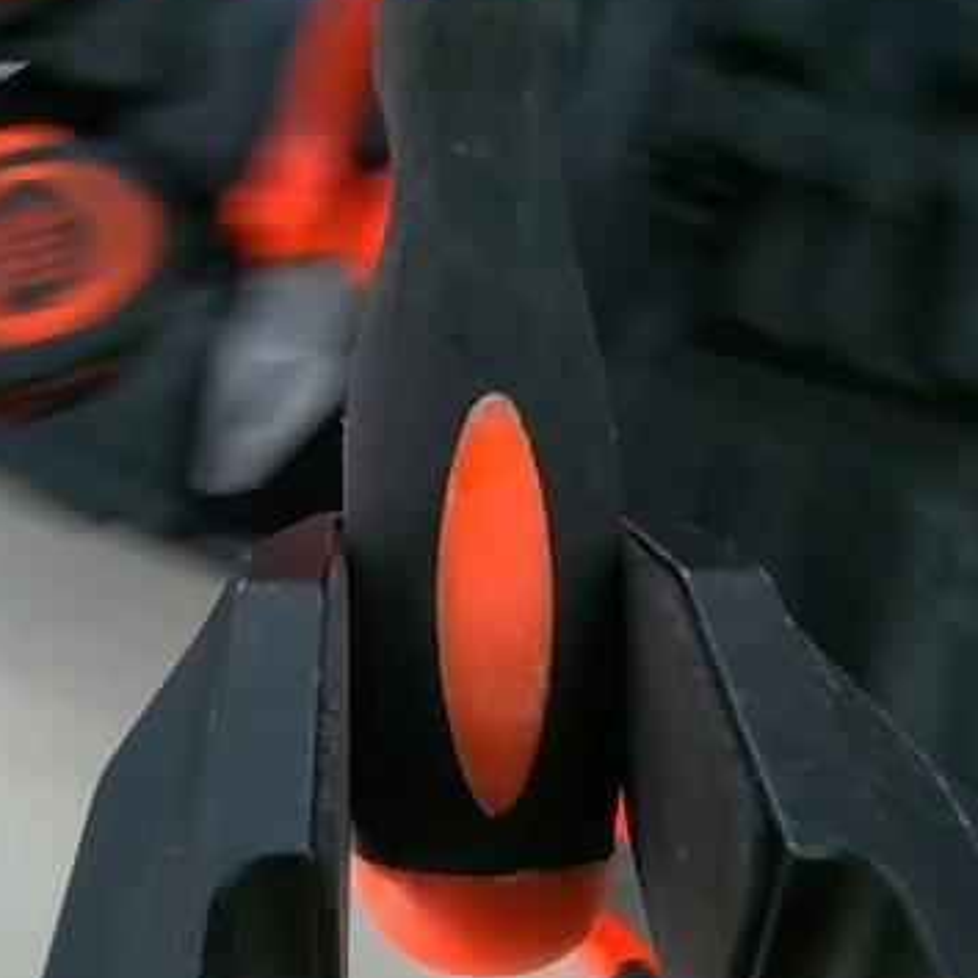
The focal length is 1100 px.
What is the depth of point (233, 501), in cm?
19.4
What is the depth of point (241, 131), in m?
0.221
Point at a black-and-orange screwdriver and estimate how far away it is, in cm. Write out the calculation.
Pixel: (482, 459)
Edges: (349, 403), (606, 398)
Size in pixels = √((606 - 349)² + (403 - 398)²) = 257 px
Real size ≈ 2.0 cm
Depth = focal length × real size / size in pixels = 1100 × 2.0 / 257 = 8.6 cm
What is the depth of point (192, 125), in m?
0.221
